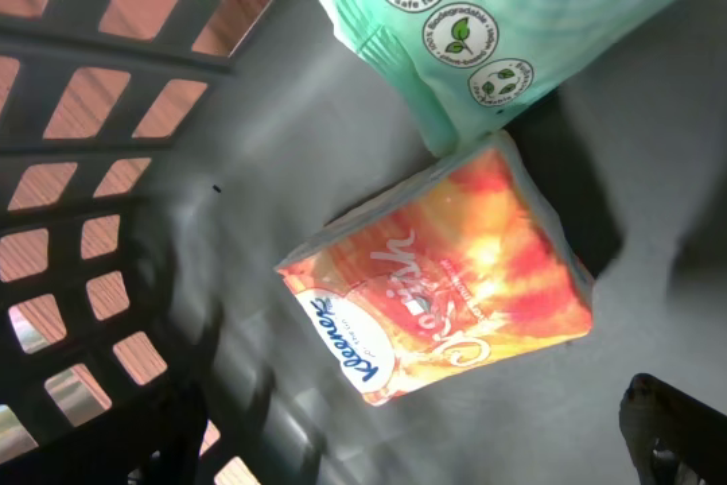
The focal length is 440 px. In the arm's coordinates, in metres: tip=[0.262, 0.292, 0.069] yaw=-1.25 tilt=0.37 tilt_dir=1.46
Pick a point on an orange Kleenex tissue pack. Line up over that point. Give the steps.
Orange Kleenex tissue pack: at (440, 275)
Spot straight below the gripper: (434, 349)
Error right in the picture ≈ 0.001 m
Error up in the picture ≈ 0.022 m
Picture right, in the arm's axes = (cos(yaw), sin(yaw)) = (cos(-1.25), sin(-1.25)) = (0.315, -0.949)
Picture up, in the arm's axes = (-sin(yaw), cos(yaw)) = (0.949, 0.315)
Move = error right × picture right + error up × picture up = 0.001 × (0.315, -0.949) + 0.022 × (0.949, 0.315) = (0.021, 0.006) m
New position = tip + move = (0.262, 0.292) + (0.021, 0.006) = (0.283, 0.298) m
Distance to move = √(0.021² + 0.006²) = 0.022 m
Already lined up (within 0.02 m)? 0.022 ≥ 0.02, so no
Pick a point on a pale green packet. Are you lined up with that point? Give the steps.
Pale green packet: at (489, 54)
Spot straight below the gripper: (434, 349)
Error right in the picture ≈ 0.011 m
Error up in the picture ≈ 0.070 m
Picture right, in the arm's axes = (cos(yaw), sin(yaw)) = (cos(-1.25), sin(-1.25)) = (0.315, -0.949)
Picture up, in the arm's axes = (-sin(yaw), cos(yaw)) = (0.949, 0.315)
Move = error right × picture right + error up × picture up = 0.011 × (0.315, -0.949) + 0.070 × (0.949, 0.315) = (0.070, 0.012) m
New position = tip + move = (0.262, 0.292) + (0.070, 0.012) = (0.332, 0.304) m
Distance to move = √(0.070² + 0.012²) = 0.071 m
Lined up (within 0.02 m)? 0.071 ≥ 0.02, so no
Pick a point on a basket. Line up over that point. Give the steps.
Basket: at (58, 175)
Spot straight below the gripper: (434, 349)
Error right in the picture ≈ -0.109 m
Error up in the picture ≈ 0.041 m
Picture right, in the arm's axes = (cos(yaw), sin(yaw)) = (cos(-1.25), sin(-1.25)) = (0.315, -0.949)
Picture up, in the arm's axes = (-sin(yaw), cos(yaw)) = (0.949, 0.315)
Move = error right × picture right + error up × picture up = -0.109 × (0.315, -0.949) + 0.041 × (0.949, 0.315) = (0.005, 0.116) m
New position = tip + move = (0.262, 0.292) + (0.005, 0.116) = (0.267, 0.408) m
Distance to move = √(0.005² + 0.116²) = 0.116 m
Already lined up (within 0.02 m)? 0.116 ≥ 0.02, so no
